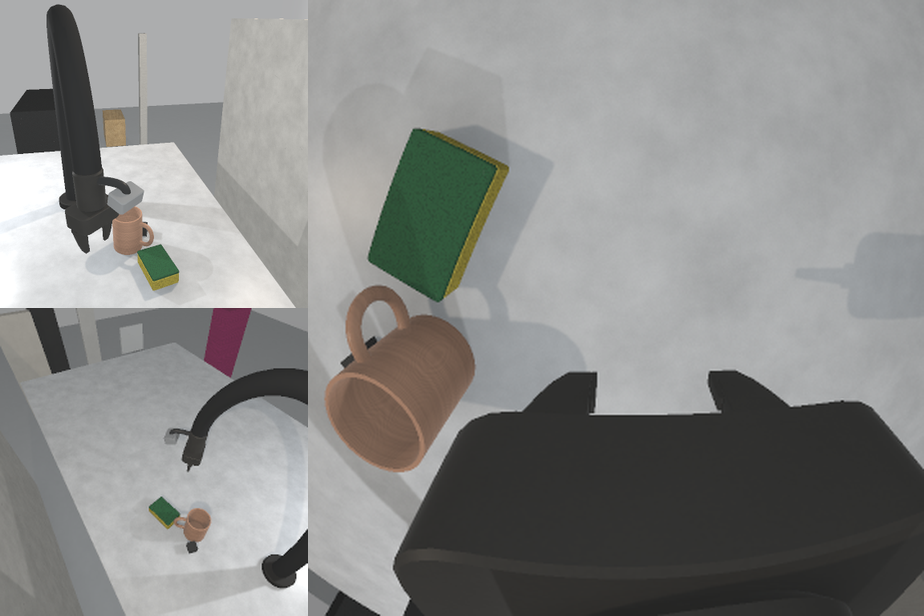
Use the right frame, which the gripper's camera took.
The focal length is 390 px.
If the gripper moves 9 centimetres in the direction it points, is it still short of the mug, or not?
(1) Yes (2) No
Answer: 2
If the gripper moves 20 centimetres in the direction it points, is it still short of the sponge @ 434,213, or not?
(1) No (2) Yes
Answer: 1
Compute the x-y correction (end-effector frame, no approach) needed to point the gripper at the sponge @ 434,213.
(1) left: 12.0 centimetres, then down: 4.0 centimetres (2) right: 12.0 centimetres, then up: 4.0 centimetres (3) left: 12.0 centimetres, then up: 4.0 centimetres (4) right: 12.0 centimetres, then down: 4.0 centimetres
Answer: 3
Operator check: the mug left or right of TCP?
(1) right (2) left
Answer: 2
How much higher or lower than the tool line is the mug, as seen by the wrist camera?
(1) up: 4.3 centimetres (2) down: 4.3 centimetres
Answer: 2
